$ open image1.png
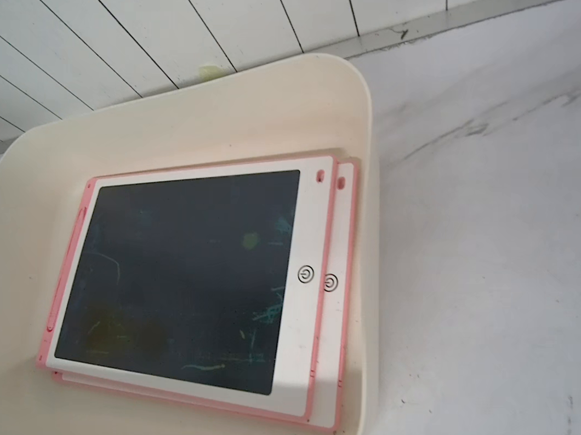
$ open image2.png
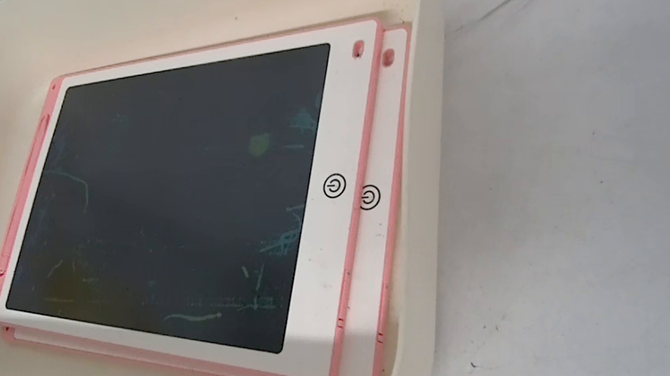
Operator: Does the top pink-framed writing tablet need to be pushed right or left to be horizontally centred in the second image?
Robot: right
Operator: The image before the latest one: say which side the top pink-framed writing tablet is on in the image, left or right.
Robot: left
